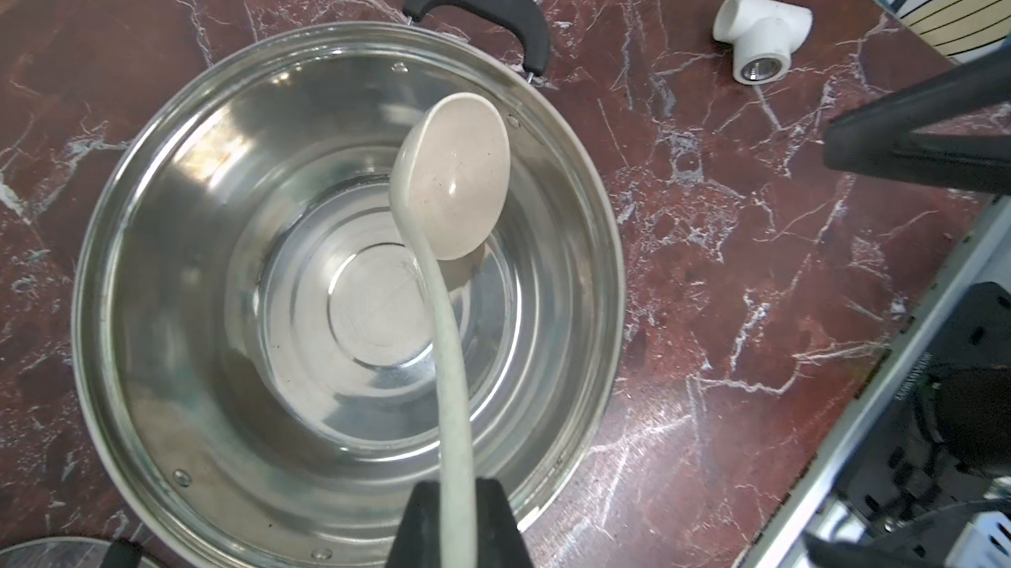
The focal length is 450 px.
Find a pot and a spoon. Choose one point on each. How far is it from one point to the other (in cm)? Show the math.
Pot: at (250, 325), depth: about 30.0 cm
Spoon: at (449, 179), depth: about 25.7 cm
Difference across the image: about 15.9 cm
Depth difference = 30.0 - 25.7 = 4.3 cm
Straight-line distance = sqrt(difference across the image^2 + depth difference^2) = sqrt(15.9^2 + 4.3^2) = 16.5 cm
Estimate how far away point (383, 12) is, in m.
0.385
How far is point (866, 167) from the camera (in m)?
0.124
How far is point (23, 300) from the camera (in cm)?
32.0
